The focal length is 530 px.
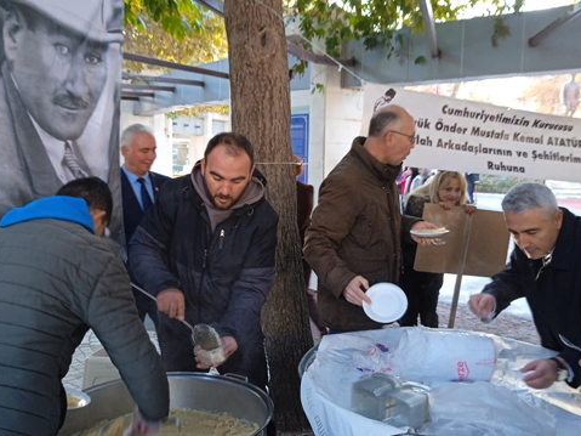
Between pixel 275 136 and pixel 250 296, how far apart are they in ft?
3.68

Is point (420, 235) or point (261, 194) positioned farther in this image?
point (420, 235)

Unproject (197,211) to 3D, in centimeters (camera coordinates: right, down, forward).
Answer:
(-41, -3, 234)

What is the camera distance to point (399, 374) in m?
1.93

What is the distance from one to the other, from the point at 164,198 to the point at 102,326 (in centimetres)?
104

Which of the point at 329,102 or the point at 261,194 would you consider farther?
the point at 329,102

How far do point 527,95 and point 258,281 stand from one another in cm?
2090

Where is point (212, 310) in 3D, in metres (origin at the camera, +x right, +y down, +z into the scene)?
(-0.35, 0.41, 2.36)

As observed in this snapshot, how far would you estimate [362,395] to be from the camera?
1.56 m

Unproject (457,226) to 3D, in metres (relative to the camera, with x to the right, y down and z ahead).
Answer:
(1.08, 0.06, 3.46)

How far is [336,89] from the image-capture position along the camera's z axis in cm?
632

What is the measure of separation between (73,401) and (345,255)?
135 centimetres

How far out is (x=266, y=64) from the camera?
3.00 m

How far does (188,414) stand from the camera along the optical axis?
199 cm

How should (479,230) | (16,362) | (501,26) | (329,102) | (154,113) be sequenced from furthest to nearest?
(154,113), (329,102), (501,26), (479,230), (16,362)

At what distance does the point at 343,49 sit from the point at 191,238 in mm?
4457

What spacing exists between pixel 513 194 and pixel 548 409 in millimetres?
787

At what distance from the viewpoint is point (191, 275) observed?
92.2 inches

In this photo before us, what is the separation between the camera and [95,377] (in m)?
2.59

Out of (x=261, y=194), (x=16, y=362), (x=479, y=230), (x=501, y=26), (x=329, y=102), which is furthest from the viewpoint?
(x=329, y=102)

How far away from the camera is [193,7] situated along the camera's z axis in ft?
16.1

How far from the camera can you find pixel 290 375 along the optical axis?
10.3 ft

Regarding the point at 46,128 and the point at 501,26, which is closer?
the point at 46,128
